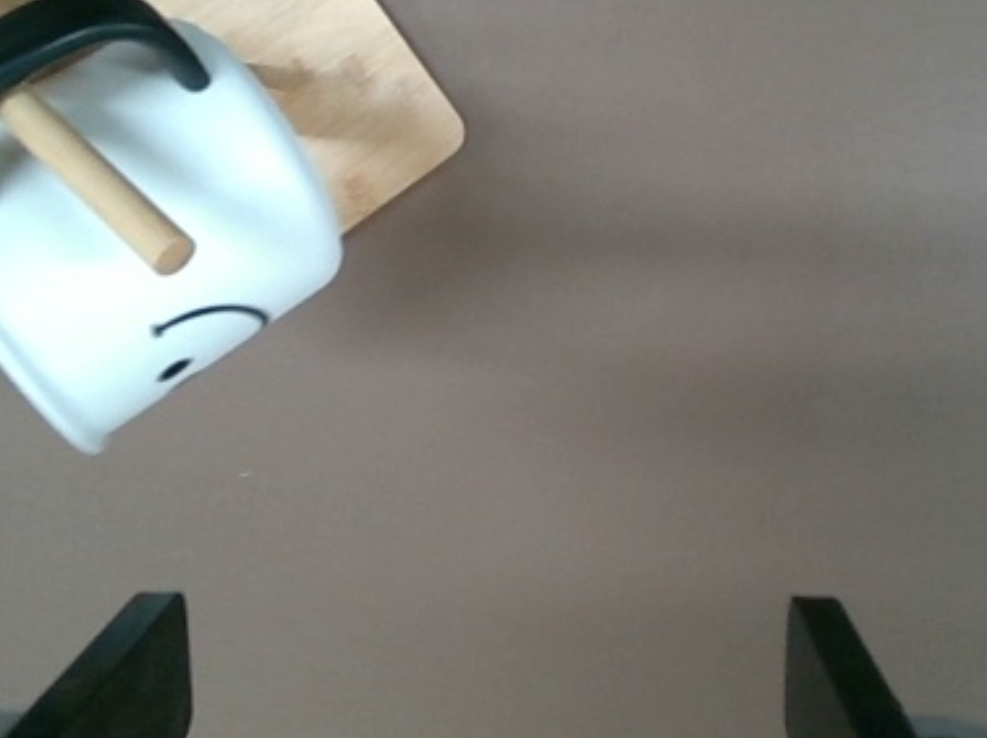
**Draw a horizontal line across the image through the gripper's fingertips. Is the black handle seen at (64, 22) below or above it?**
Above.

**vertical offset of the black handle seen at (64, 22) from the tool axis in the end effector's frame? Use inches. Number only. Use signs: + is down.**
-4.3

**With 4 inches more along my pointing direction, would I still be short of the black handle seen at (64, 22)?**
No.

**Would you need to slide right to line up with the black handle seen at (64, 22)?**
No.

